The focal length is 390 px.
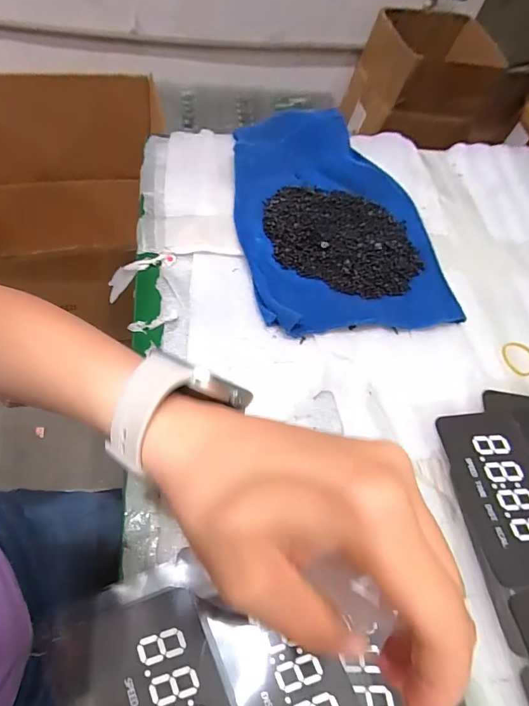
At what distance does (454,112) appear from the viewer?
145.3 cm

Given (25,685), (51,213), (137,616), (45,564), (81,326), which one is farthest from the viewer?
(51,213)

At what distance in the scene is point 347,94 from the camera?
5.193 ft

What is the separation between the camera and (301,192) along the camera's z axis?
39.5cm

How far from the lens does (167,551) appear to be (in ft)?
0.672

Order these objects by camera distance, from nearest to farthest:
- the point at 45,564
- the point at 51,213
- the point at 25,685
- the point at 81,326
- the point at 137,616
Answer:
the point at 137,616 < the point at 81,326 < the point at 25,685 < the point at 45,564 < the point at 51,213

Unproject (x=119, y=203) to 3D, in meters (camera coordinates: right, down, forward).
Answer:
(-0.455, -0.416, 1.215)

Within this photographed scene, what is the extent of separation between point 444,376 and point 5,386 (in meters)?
0.304

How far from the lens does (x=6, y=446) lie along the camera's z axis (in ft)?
3.117

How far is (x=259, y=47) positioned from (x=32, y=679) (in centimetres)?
167.9

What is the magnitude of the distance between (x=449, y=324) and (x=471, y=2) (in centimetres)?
148.4

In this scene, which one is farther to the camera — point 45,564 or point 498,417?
point 45,564

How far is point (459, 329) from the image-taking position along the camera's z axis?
35.3 centimetres

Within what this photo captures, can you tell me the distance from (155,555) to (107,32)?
1.616 metres

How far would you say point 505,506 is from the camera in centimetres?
26.6

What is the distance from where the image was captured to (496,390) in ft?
1.056

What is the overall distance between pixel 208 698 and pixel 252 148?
0.451 meters

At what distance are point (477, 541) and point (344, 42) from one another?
1.536 meters

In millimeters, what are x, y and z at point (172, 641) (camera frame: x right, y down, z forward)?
(-49, 155, 173)

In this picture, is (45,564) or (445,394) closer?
(445,394)

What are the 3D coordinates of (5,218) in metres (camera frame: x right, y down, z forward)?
(-0.775, -0.374, 1.124)

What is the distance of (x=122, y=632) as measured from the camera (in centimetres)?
17.0

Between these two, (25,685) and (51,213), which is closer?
(25,685)
